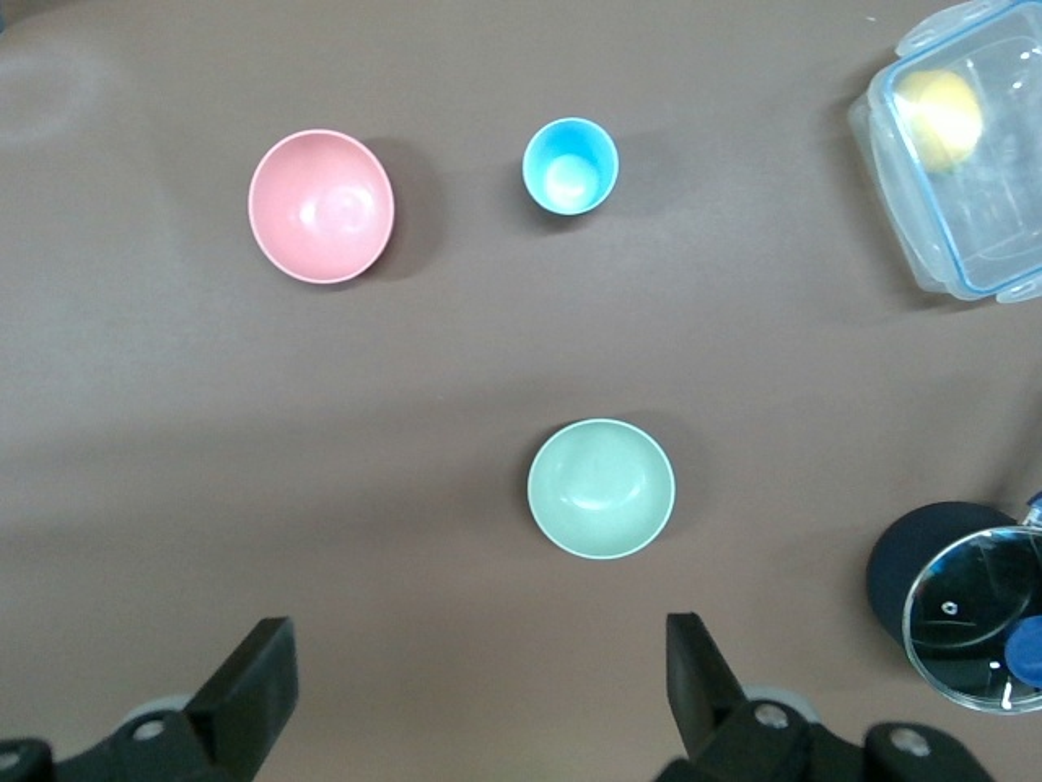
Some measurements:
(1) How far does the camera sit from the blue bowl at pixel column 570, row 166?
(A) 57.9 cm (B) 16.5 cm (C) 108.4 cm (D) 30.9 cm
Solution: (A) 57.9 cm
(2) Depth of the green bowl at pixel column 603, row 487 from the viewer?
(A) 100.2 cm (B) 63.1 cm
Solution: (B) 63.1 cm
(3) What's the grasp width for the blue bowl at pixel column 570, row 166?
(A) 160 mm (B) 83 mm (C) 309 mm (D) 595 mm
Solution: (B) 83 mm
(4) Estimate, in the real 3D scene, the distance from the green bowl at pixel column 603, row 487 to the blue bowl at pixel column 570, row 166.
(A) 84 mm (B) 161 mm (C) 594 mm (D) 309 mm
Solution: (D) 309 mm
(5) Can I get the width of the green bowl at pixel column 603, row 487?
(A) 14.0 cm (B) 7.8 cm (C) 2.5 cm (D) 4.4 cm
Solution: (A) 14.0 cm
